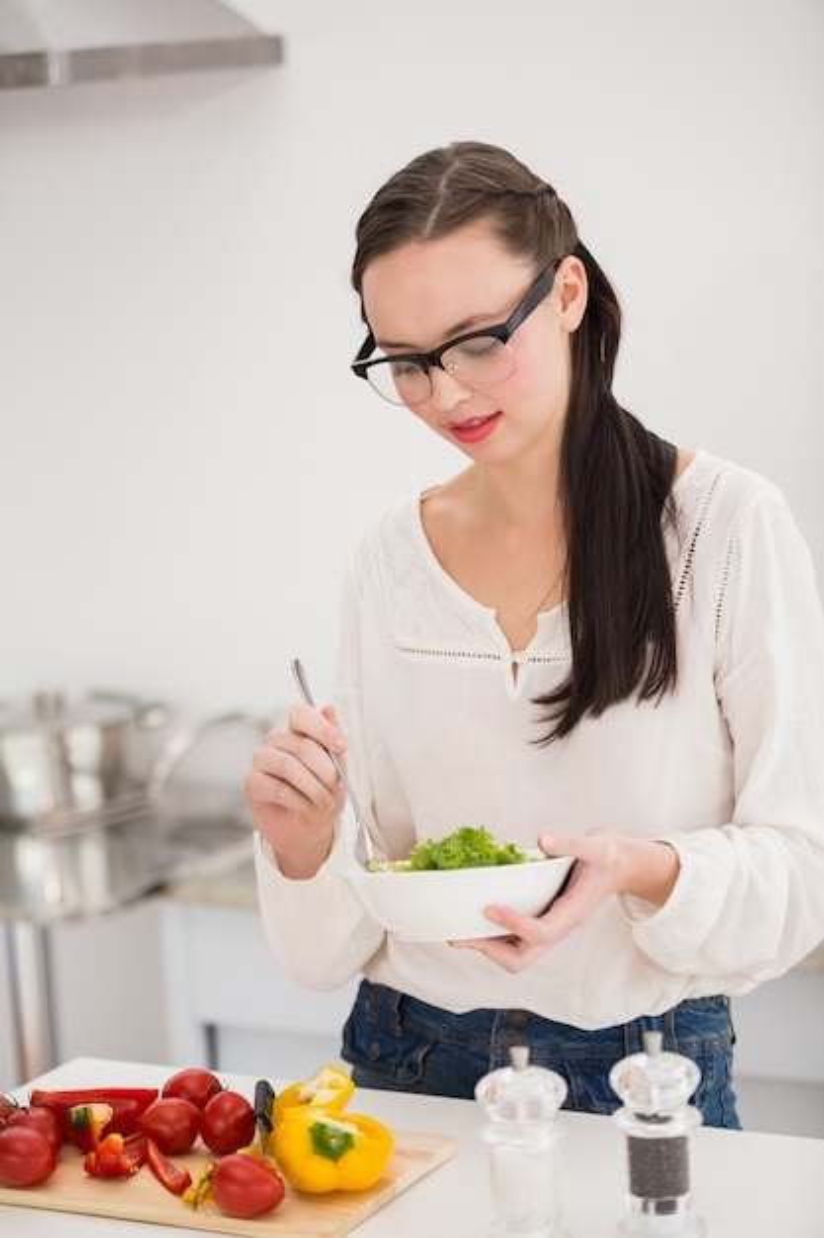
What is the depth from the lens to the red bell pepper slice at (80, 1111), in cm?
208.1
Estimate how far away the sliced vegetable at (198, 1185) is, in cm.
193.5
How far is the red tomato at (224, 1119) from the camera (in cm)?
201.9
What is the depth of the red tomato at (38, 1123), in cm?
203.2
